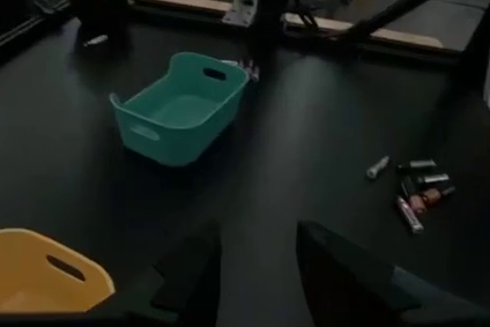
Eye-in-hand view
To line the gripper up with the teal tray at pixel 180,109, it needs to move 6.5 cm left.
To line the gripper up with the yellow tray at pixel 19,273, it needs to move 15.2 cm left.
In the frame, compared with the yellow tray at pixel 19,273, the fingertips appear higher.
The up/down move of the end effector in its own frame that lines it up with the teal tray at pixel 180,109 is 3.3 cm down.
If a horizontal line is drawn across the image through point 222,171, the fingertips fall below it.
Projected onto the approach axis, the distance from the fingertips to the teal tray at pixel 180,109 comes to 37.0 cm.
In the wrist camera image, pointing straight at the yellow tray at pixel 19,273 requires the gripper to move down.
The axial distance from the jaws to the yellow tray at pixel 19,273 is 12.1 cm.
